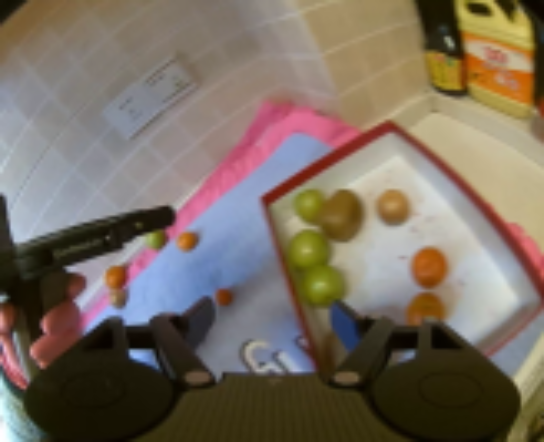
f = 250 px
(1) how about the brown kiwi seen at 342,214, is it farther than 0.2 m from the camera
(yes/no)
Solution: yes
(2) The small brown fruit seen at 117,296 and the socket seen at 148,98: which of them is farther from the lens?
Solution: the small brown fruit
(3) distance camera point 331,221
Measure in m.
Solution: about 0.298 m
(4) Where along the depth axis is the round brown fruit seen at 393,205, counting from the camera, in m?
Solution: about 0.273 m
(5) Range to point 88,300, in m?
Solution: about 0.519 m
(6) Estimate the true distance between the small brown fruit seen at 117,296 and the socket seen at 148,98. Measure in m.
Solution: about 0.397 m
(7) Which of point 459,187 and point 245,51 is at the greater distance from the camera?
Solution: point 245,51
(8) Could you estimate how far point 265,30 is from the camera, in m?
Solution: about 0.330 m
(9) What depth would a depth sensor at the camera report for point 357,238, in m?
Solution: about 0.319 m
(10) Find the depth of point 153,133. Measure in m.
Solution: about 0.414 m
